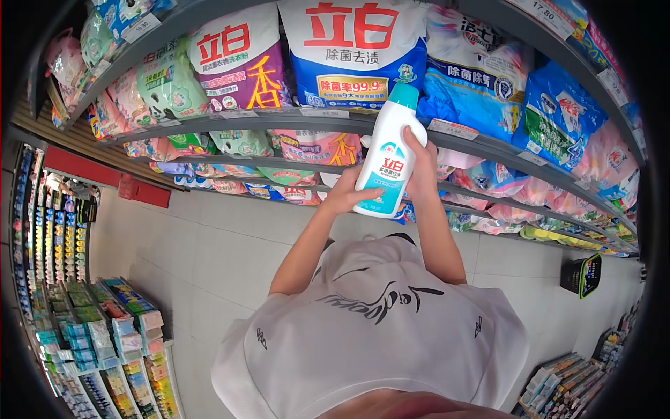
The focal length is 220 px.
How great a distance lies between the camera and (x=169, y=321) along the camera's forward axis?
1825 mm

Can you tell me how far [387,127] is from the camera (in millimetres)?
313

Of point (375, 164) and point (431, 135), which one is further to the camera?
point (431, 135)

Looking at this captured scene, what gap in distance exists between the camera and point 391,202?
0.387 metres

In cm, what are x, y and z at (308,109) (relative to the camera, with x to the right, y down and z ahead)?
(-3.6, -21.5, 40.0)

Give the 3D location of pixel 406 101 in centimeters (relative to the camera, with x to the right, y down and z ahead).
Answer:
(12.8, -18.0, 28.9)

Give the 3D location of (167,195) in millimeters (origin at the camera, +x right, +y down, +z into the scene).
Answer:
(-1724, -208, 1854)

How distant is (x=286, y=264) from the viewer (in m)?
0.443

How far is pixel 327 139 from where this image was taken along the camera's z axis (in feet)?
1.878

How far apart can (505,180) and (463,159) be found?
0.865ft

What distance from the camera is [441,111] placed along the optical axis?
1.155ft

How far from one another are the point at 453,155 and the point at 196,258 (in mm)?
2116

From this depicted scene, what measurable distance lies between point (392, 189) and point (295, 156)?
1.280 ft

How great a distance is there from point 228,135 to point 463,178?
2.757 feet

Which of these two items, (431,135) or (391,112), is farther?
(431,135)

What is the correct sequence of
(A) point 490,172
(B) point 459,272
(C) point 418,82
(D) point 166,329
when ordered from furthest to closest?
(D) point 166,329
(A) point 490,172
(B) point 459,272
(C) point 418,82

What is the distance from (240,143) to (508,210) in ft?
4.043

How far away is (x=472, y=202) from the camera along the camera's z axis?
880 mm

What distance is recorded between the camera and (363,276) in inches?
15.83

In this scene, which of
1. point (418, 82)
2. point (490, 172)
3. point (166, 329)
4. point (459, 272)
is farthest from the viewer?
point (166, 329)

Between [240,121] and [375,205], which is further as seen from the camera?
[240,121]

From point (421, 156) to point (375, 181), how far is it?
90 mm

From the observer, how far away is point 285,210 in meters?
1.836
